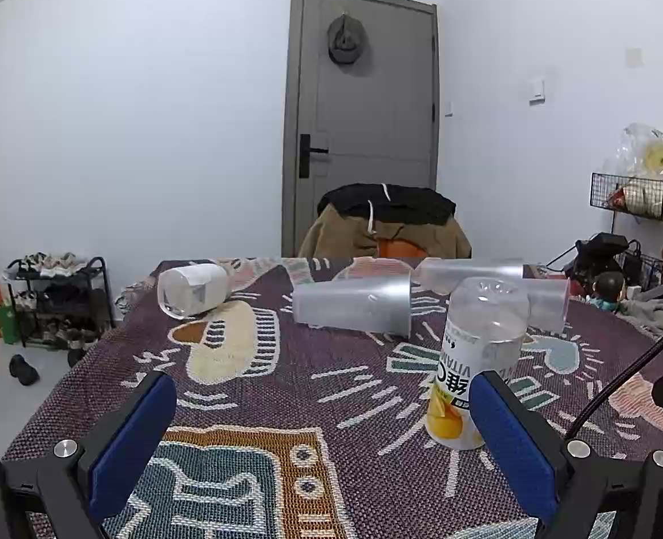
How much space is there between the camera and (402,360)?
386 mm

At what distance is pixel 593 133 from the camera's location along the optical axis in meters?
0.845

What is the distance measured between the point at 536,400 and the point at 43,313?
2.129 metres

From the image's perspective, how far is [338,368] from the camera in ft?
1.199

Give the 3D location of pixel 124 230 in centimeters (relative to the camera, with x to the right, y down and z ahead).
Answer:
(-113.1, -21.5, 167.4)

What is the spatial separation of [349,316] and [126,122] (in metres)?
1.760

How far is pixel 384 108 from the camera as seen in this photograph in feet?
5.904

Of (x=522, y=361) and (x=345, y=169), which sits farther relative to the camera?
(x=345, y=169)

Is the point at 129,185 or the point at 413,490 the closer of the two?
the point at 413,490

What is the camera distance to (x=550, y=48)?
93.5 cm

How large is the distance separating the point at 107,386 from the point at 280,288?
362mm

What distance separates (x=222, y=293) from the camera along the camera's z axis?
496 mm

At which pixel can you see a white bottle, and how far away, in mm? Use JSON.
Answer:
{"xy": [192, 289], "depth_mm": 433}

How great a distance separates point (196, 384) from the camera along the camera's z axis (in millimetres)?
313

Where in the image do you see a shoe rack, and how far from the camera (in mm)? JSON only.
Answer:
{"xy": [58, 299], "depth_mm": 1479}

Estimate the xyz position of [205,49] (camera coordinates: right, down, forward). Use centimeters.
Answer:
(-65.4, -116.1, 150.6)

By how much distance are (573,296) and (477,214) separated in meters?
1.073

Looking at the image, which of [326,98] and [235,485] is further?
[326,98]

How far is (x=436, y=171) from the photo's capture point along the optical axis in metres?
1.950
